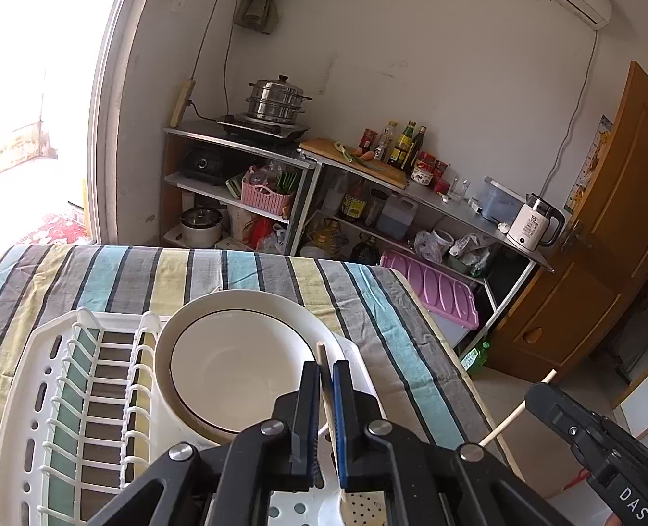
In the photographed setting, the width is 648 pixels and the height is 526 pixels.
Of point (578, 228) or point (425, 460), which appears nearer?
point (425, 460)

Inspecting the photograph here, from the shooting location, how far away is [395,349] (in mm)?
386

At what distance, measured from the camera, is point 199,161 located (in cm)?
130.3

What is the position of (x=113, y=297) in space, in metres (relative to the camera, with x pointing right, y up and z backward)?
(-0.266, -0.036, -0.302)

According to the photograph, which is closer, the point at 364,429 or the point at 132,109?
the point at 364,429

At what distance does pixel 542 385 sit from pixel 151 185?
1.519 metres

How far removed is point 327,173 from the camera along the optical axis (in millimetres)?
1412

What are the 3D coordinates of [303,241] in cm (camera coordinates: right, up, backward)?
(-10.0, 10.6, -144.8)

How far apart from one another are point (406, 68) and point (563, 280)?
131.6cm

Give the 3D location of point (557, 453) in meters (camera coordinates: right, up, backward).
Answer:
(1.361, -1.051, -1.025)

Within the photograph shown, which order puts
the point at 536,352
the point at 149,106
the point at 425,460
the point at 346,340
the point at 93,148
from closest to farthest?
1. the point at 425,460
2. the point at 346,340
3. the point at 93,148
4. the point at 149,106
5. the point at 536,352

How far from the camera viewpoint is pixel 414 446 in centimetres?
6.6

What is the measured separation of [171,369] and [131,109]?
1180 millimetres

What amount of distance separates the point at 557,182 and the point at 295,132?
1435 millimetres

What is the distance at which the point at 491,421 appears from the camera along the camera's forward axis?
314 millimetres

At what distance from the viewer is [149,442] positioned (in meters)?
0.177

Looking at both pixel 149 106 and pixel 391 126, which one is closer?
pixel 149 106

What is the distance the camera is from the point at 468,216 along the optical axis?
1.139m

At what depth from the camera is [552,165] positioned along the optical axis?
120.9 cm

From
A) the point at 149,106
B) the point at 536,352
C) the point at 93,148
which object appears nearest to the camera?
the point at 93,148

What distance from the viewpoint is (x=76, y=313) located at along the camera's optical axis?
0.757ft

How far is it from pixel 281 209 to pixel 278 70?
83.1 centimetres

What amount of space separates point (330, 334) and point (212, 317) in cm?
10.5
